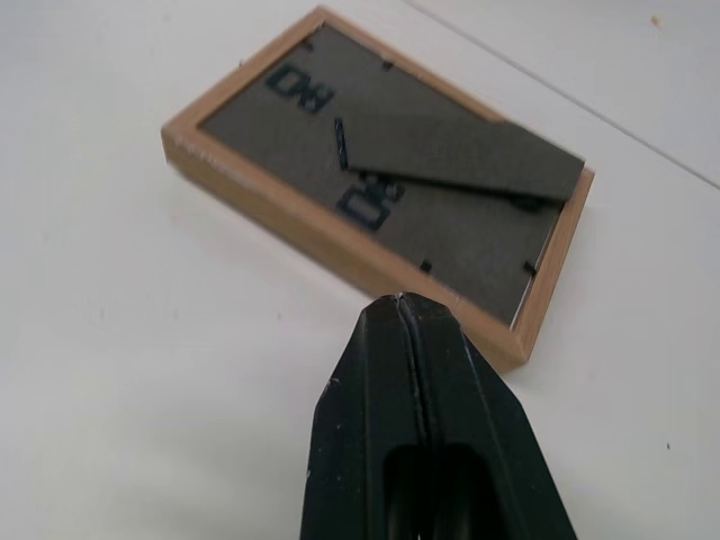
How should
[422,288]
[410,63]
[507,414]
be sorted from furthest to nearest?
[410,63] → [422,288] → [507,414]

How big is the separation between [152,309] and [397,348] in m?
0.125

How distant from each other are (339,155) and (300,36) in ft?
0.257

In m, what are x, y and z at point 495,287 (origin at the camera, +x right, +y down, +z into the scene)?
(0.056, 0.007, 0.179)

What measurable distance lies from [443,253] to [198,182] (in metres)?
0.109

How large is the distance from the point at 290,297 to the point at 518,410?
128mm

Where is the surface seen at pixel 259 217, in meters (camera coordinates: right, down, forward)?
(-0.041, -0.022, 0.186)

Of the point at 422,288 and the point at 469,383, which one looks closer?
the point at 469,383

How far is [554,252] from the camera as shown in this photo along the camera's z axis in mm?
196

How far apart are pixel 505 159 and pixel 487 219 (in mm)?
37

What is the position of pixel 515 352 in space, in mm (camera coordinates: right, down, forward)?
(60, 31, 167)

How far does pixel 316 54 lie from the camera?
0.722 ft

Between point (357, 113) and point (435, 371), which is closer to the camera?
point (435, 371)

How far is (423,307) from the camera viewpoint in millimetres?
82

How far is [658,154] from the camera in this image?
298 mm

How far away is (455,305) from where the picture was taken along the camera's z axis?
170mm

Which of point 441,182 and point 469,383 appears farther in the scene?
point 441,182

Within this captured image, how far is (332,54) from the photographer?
0.223 meters

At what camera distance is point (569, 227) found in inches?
8.13

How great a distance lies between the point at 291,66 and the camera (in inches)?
8.30

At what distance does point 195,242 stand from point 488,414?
0.496 feet

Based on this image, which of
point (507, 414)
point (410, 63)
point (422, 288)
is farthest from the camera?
point (410, 63)

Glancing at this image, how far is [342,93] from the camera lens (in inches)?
8.30
